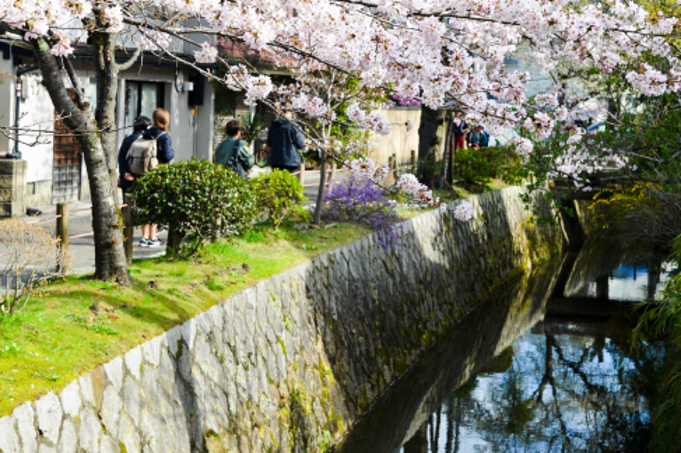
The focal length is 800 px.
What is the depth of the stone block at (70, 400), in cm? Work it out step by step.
Edge pixels: (68, 384), (74, 417)
Physical size ~ 21.6 cm
Size in the image = sqrt((74 - 68)**2 + (417 - 384)**2) = 34 px
Distance from the camera = focal length * physical size / size in the image = 800 * 21.6 / 34 = 508.2 cm
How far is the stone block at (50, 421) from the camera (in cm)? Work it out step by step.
Edge pixels: (46, 394), (54, 446)
Physical size ~ 31.9 cm
Size in the image = sqrt((54 - 46)**2 + (446 - 394)**2) = 53 px
Distance from the camera = focal length * physical size / size in the image = 800 * 31.9 / 53 = 481.5 cm
